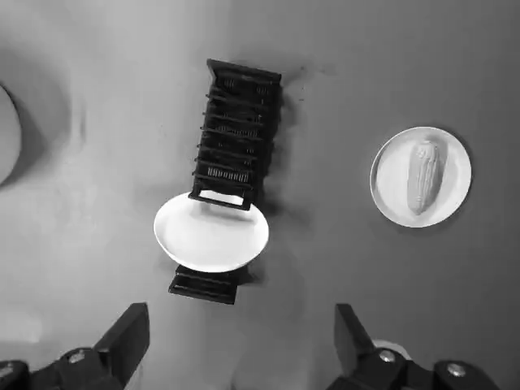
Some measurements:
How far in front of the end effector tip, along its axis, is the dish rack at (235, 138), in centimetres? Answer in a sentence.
Moving straight along its axis, the tool tip reaches the level of the dish rack at (235, 138) after 40.6cm.

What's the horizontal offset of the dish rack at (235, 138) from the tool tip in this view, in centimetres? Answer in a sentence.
Centering the tool tip on the dish rack at (235, 138) calls for a sideways translation of 3.6cm left.

